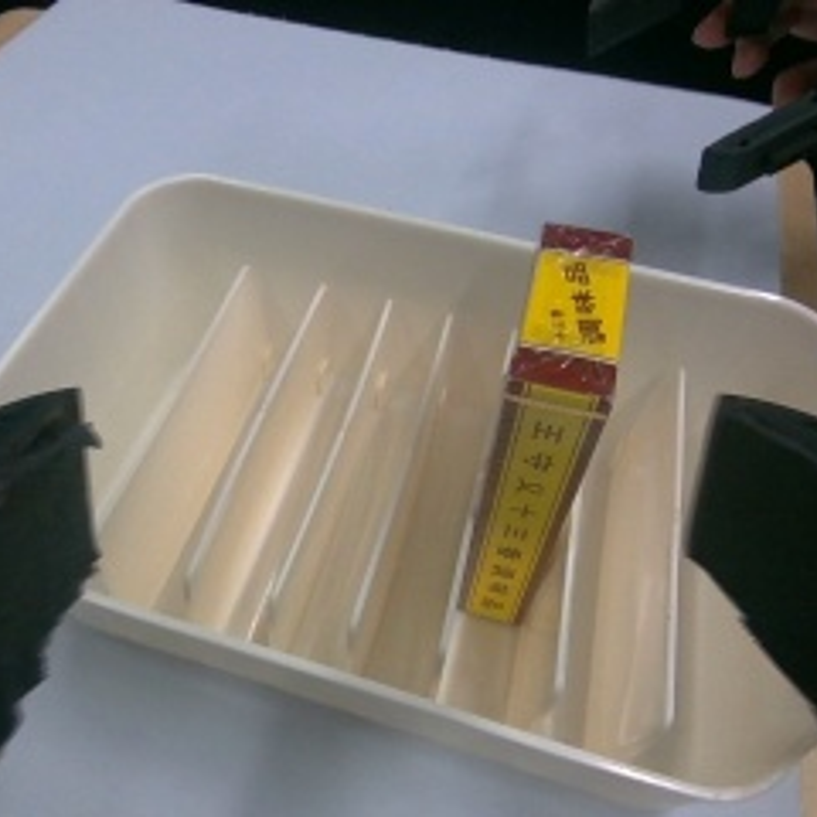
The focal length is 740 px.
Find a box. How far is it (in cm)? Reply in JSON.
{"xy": [291, 508], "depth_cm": 28.1}
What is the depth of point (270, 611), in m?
0.25
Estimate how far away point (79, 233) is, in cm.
39.2
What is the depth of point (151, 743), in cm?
23.5
